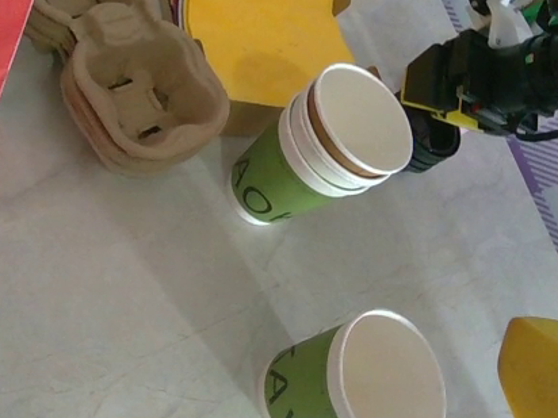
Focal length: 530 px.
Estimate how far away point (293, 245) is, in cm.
47.3
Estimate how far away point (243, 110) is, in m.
0.448
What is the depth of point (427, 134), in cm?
55.4
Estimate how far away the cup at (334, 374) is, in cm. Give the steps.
Physical size ≈ 11.8 cm
Edge pixels: (272, 361), (444, 397)
Size in pixels = √((444 − 272)² + (397 − 361)²) = 176 px
Depth = focal length × physical size ÷ size in pixels = 530 × 11.8 ÷ 176 = 35.5 cm
